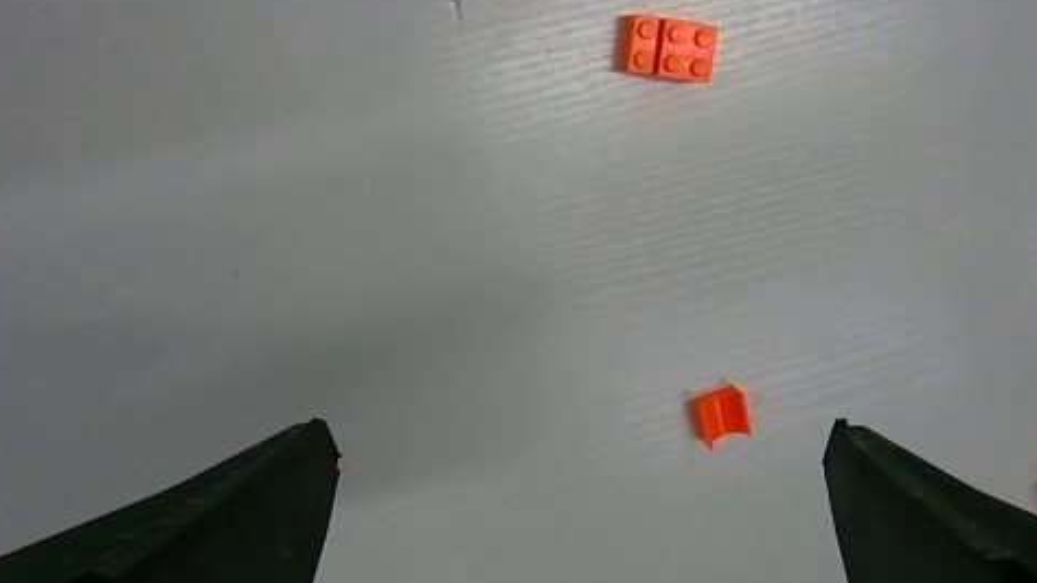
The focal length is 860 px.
[request] Does the left side of the frame lie nearer to the orange brick at pixel [687, 40] than the right side does?
[reply] no
[request] A puck slides from the orange brick at pixel [687, 40] horizontally toward the left border of the image. Will it go over the image's central vertical line?
[reply] yes
